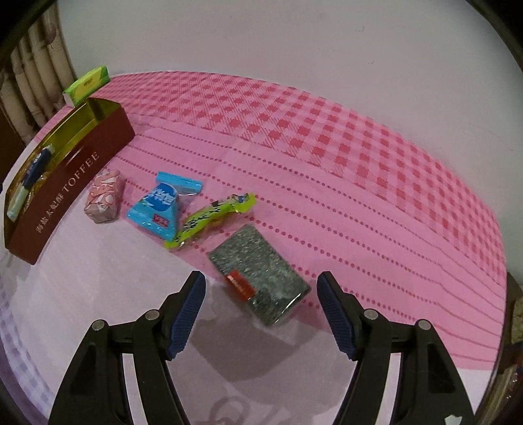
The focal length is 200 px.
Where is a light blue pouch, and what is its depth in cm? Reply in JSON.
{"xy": [160, 206], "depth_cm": 13.6}
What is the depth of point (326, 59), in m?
0.201
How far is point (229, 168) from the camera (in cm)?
18.1
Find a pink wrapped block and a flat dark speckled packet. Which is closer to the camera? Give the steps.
Pink wrapped block: pixel (105, 196), depth ≈ 13.7 cm
Flat dark speckled packet: pixel (261, 275), depth ≈ 11.0 cm
Compare the depths: 11.0 < 13.7
Answer: flat dark speckled packet
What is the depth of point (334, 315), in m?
0.081
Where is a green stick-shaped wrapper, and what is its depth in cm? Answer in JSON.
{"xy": [212, 219], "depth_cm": 14.2}
